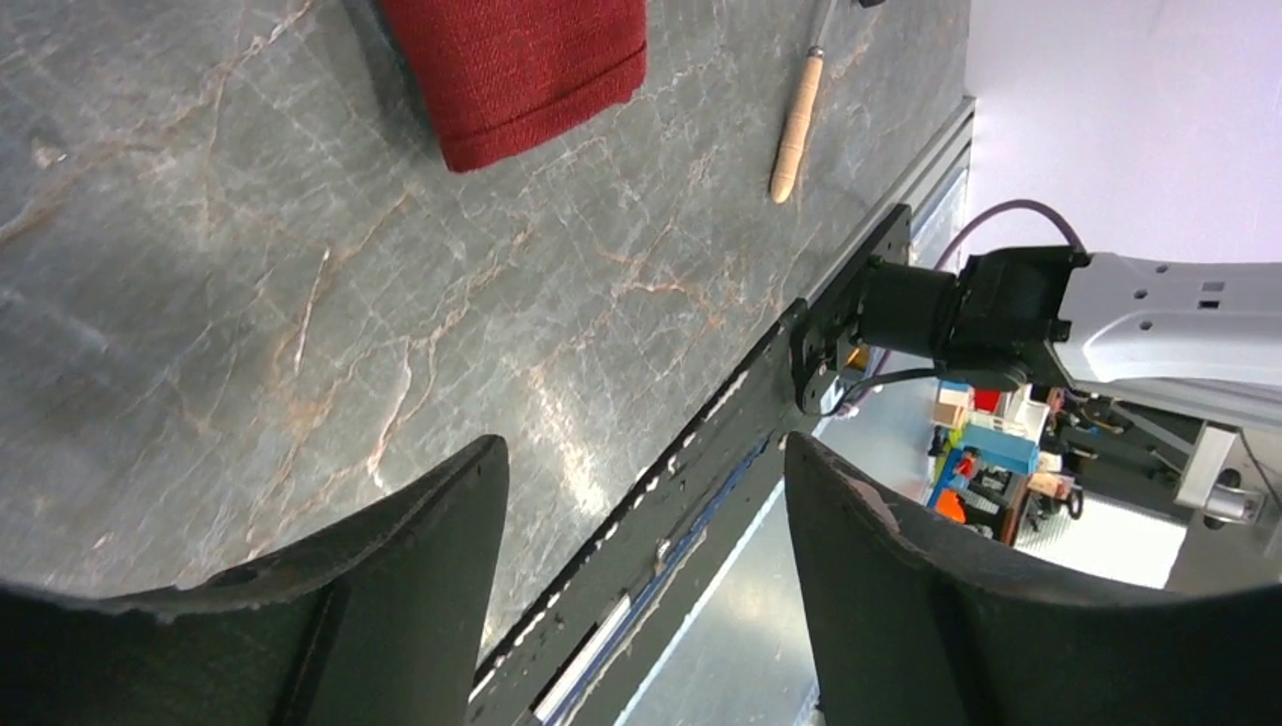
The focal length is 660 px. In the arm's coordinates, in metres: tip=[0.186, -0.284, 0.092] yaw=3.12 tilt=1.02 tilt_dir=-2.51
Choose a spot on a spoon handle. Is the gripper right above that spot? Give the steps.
Spoon handle: pixel (797, 129)
Where the gripper would land: (419, 368)
Error right in the picture ≈ 0.233 m
Error up in the picture ≈ 0.069 m
Picture right, in the arm's axes = (cos(yaw), sin(yaw)) = (cos(3.12), sin(3.12)) = (-1.000, 0.022)
Picture up, in the arm's axes = (-sin(yaw), cos(yaw)) = (-0.022, -1.000)
Move = error right · picture right + error up · picture up = 0.233 · (-1.000, 0.022) + 0.069 · (-0.022, -1.000) = (-0.235, -0.064) m
New position = tip + move = (0.186, -0.284) + (-0.235, -0.064) = (-0.049, -0.348) m
Distance to move = √((-0.235)² + (-0.064)²) = 0.244 m
Lined up (within 0.02 m)? 0.244 ≥ 0.02, so no
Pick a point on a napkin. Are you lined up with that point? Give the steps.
Napkin: pixel (522, 68)
Where the gripper would land: (419, 368)
Error right in the picture ≈ 0.020 m
Error up in the picture ≈ 0.083 m
Picture right, in the arm's axes = (cos(yaw), sin(yaw)) = (cos(3.12), sin(3.12)) = (-1.000, 0.022)
Picture up, in the arm's axes = (-sin(yaw), cos(yaw)) = (-0.022, -1.000)
Move = error right · picture right + error up · picture up = 0.020 · (-1.000, 0.022) + 0.083 · (-0.022, -1.000) = (-0.022, -0.083) m
New position = tip + move = (0.186, -0.284) + (-0.022, -0.083) = (0.164, -0.367) m
Distance to move = √((-0.022)² + (-0.083)²) = 0.086 m
Lined up (within 0.02 m)? 0.086 ≥ 0.02, so no
